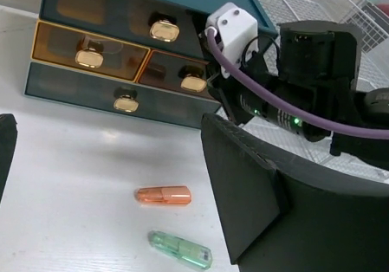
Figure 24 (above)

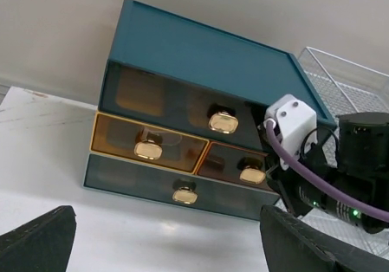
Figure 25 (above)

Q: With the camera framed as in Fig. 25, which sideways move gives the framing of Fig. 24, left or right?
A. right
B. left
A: A.
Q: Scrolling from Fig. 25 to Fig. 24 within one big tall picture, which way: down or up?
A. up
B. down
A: B.
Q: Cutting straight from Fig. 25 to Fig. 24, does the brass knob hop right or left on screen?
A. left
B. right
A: A.
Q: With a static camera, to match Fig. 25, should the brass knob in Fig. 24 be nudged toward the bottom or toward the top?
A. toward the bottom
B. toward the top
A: A.
